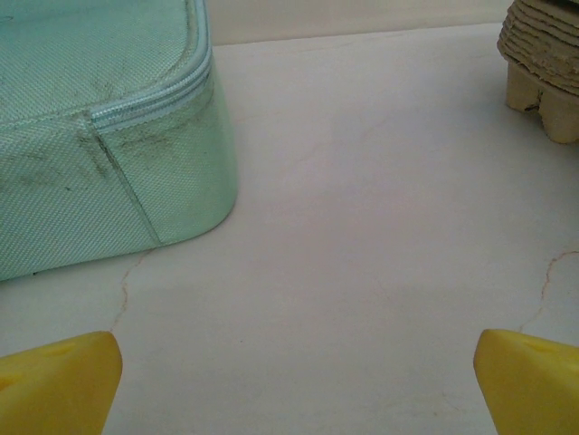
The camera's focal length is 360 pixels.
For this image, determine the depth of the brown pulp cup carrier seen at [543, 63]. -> 20.8 cm.
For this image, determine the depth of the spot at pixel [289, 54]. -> 35.0 cm.
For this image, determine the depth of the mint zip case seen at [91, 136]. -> 14.1 cm.
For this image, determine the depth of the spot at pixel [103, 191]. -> 15.9 cm.
